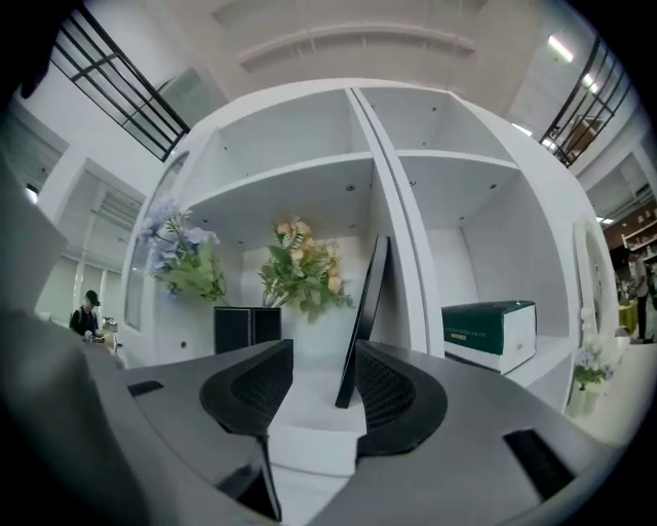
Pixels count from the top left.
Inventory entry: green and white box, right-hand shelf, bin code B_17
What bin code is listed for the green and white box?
The bin code listed for it is B_17.
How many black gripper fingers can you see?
Two
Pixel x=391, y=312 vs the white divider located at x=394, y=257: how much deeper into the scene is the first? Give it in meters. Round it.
0.03 m
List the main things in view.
White shelving unit, artificial flowers, black vase, thin black panel, green and white box, black gripper fingers, a person in a black cap, black window bars
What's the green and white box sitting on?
A white shelf
